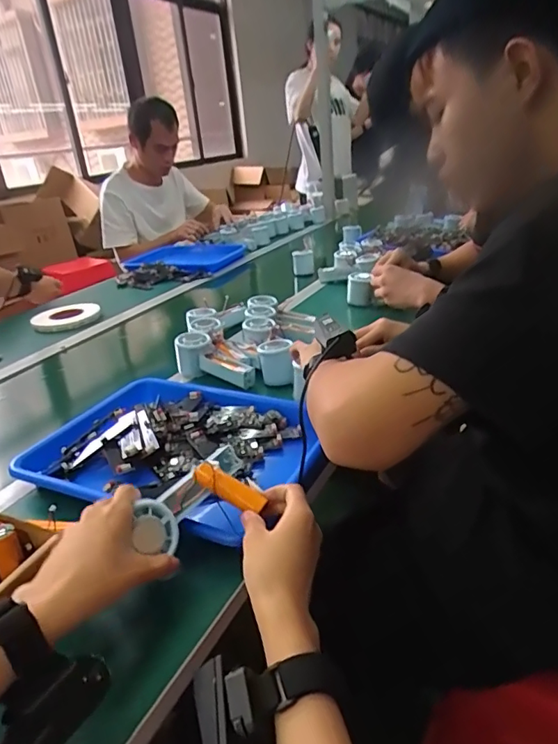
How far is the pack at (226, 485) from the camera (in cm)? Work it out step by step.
Edges: (193, 469), (265, 508)
Real size ≈ 7.5 cm
Size in the image = √((265 − 193)² + (508 − 469)²) = 82 px
Focal length ≈ 510 px
Distance = focal length × real size / size in the image = 510 × 7.5 / 82 = 46.6 cm
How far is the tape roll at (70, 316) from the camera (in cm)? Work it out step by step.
Edges: (31, 324), (101, 311)
Real size ≈ 16.6 cm
Size in the image = √((101 − 31)² + (324 − 311)²) = 71 px
Distance = focal length × real size / size in the image = 510 × 16.6 / 71 = 119.2 cm
